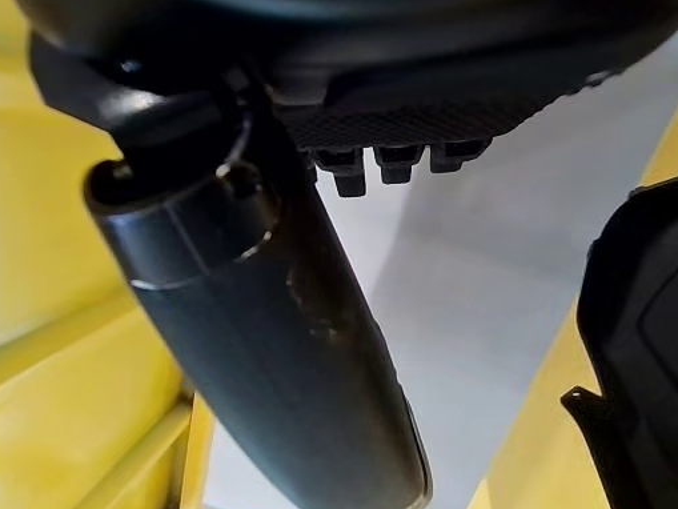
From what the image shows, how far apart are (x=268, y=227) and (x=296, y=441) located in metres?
0.04

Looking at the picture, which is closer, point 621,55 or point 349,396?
point 621,55

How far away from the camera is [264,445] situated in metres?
0.07

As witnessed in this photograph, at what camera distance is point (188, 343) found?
66 mm

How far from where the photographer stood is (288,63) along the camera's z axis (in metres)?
0.06

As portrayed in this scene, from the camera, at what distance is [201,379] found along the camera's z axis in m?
0.07

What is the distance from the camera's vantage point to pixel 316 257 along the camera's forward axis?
0.07 metres

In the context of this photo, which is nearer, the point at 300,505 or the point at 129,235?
the point at 129,235

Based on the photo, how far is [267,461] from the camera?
0.08 metres

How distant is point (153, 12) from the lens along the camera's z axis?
53 mm

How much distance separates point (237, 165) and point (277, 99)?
13mm

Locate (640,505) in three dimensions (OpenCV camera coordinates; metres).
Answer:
(0.131, 0.109, 0.159)

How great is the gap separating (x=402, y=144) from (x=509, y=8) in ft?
0.10

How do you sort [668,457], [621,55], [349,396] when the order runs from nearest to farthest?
1. [621,55]
2. [349,396]
3. [668,457]

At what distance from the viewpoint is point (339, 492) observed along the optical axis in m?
0.08

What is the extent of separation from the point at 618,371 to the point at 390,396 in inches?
7.39

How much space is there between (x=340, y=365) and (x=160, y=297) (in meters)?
0.03

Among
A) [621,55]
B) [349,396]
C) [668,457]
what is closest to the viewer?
[621,55]

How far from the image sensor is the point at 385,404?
0.08 m

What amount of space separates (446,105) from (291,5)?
2.7 centimetres

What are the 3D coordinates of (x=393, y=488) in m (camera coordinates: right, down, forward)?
(0.012, 0.052, 0.085)

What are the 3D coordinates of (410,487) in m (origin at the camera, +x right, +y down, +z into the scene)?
(0.017, 0.053, 0.088)

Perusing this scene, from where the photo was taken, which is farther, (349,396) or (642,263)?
(642,263)
